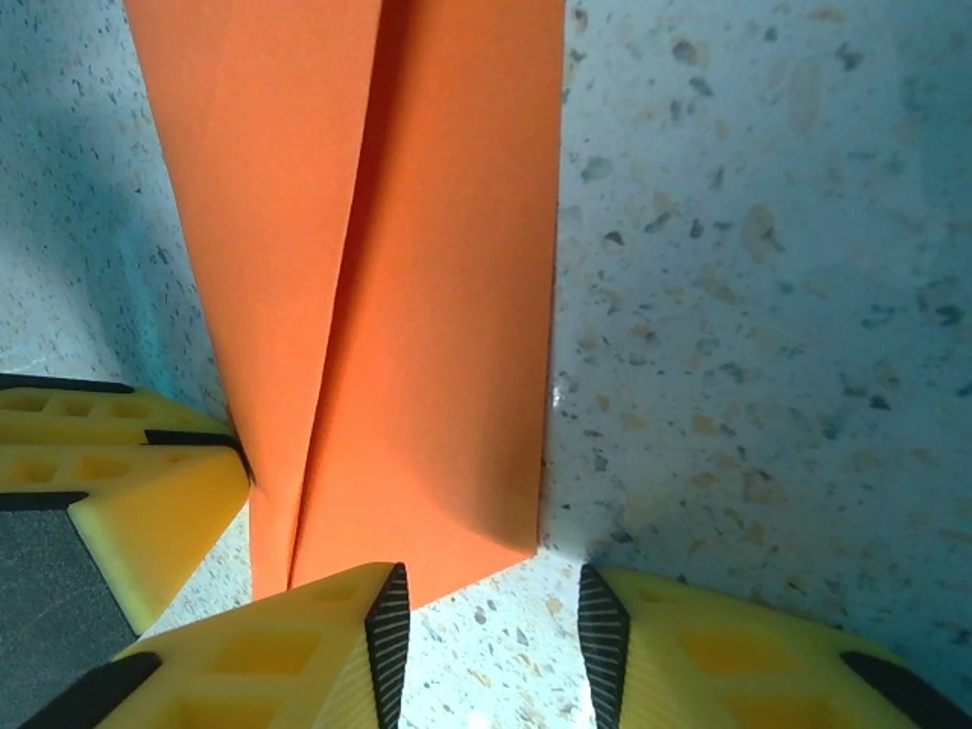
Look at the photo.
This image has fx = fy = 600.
- the orange paper near <359, 148> horizontal side vs hand: left
- the orange paper near <359, 148> vertical alignment error from the gripper's centerline, hand camera: up: 6cm
- end effector approach distance the orange paper near <359, 148>: 3cm
